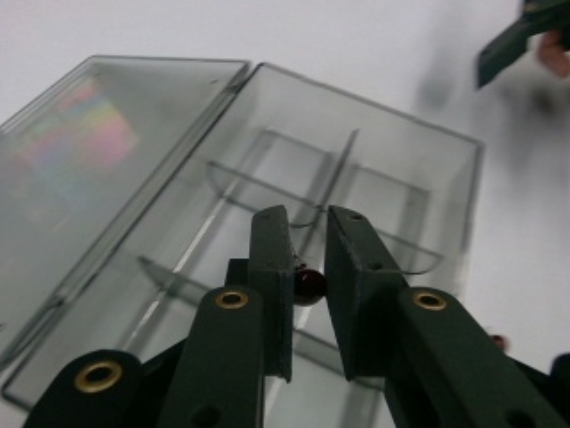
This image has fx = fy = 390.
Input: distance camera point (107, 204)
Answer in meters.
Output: 0.201 meters.
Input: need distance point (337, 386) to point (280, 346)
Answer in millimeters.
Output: 103 millimeters.
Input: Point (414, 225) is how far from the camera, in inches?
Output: 8.6 inches.
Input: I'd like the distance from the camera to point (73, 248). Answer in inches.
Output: 7.3 inches.
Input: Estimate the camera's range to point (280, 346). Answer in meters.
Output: 0.077 meters.
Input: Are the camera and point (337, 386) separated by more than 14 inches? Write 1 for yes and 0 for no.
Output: 0
